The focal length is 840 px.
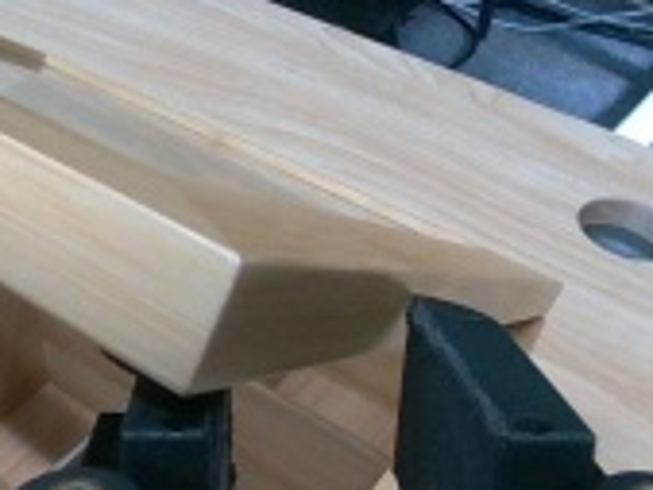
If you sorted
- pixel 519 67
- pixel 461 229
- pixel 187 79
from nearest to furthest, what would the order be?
1. pixel 461 229
2. pixel 187 79
3. pixel 519 67

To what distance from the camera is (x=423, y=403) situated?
92 millimetres

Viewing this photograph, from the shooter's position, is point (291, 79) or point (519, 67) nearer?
point (291, 79)

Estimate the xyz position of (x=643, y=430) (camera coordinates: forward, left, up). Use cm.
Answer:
(33.9, -12.3, -7.4)

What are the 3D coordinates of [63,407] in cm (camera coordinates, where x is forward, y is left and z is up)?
(30.2, 9.9, -6.0)

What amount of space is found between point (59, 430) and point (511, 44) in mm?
1845

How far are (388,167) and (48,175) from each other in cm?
38.7

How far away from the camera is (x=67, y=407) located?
11.90 inches

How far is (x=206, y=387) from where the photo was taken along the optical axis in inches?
3.19

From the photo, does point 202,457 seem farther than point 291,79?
No

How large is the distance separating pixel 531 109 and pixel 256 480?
1.102 ft

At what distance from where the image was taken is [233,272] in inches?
2.93

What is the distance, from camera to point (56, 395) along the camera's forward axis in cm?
30.4

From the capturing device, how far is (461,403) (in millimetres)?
81

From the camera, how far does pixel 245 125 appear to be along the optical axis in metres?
0.476

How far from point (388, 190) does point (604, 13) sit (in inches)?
73.09

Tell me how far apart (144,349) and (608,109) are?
72.61 inches

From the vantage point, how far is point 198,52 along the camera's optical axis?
538mm

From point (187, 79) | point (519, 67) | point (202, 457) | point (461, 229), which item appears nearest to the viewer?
point (202, 457)

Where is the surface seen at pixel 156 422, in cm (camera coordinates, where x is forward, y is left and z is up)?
(7.5, 1.6, -1.6)

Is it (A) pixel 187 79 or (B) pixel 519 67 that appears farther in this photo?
(B) pixel 519 67

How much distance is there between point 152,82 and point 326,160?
0.122 metres

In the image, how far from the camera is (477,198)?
449mm
